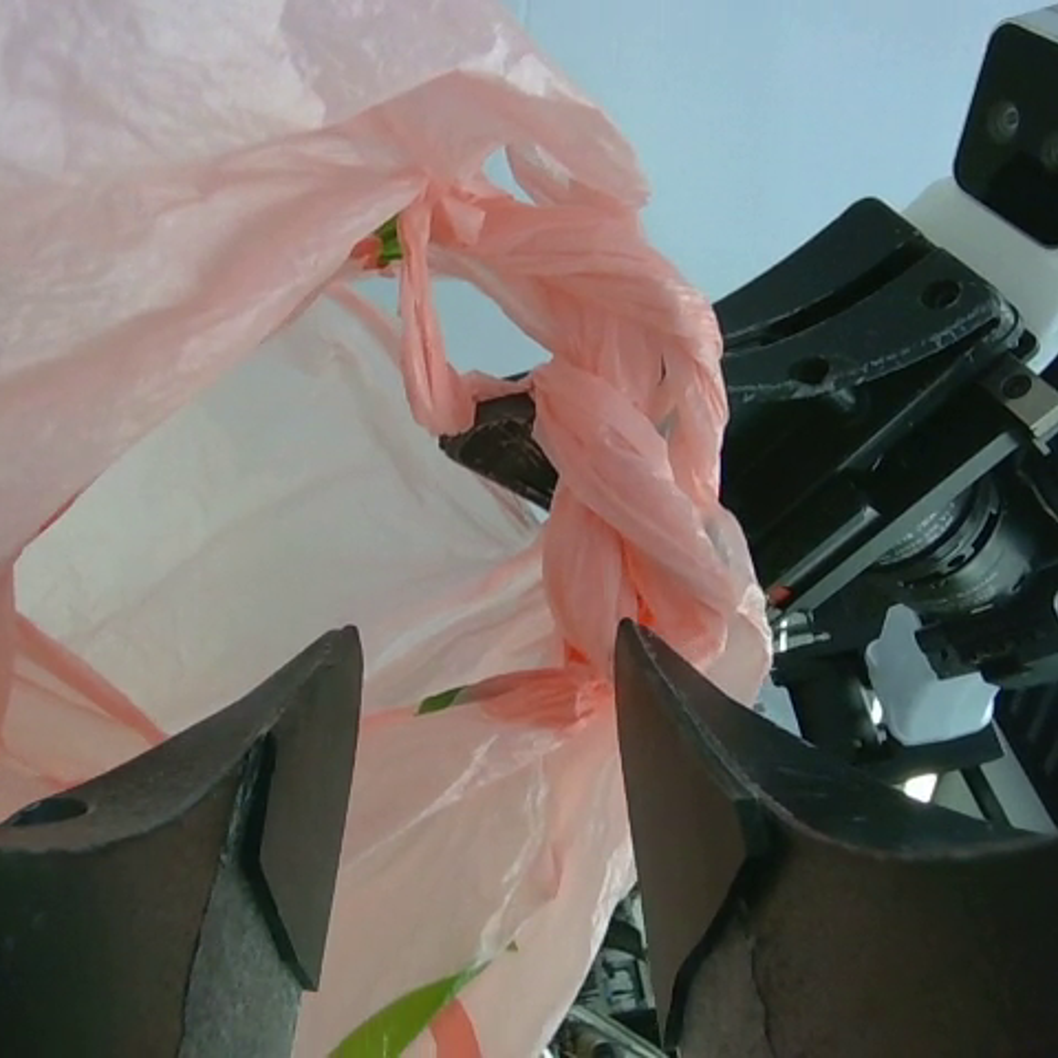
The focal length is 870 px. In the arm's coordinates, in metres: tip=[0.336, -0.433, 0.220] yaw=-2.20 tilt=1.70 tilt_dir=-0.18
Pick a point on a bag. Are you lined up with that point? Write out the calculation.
Bag: pixel (12, 258)
Spot straight below the gripper: (41, 754)
Offset right in the image ≈ -0.079 m
Offset up in the image ≈ -0.024 m (as if seen from straight overhead; perspective puts the point's pixel above the landing spot)
Image right, in the arm's axes = (cos(yaw), sin(yaw)) = (cos(-2.20), sin(-2.20)) = (-0.589, -0.808)
Image up, in the arm's axes = (-sin(yaw), cos(yaw)) = (0.808, -0.589)
Move = offset right × image right + offset up × image up = -0.079 × (-0.589, -0.808) + (-0.024) × (0.808, -0.589) = (0.027, 0.078) m
Goal = tip + move = (0.336, -0.433) + (0.027, 0.078) = (0.363, -0.355) m
Distance to move = √(0.027² + 0.078²) = 0.083 m
Lined up (within 0.02 m)? 0.083 ≥ 0.02, so no
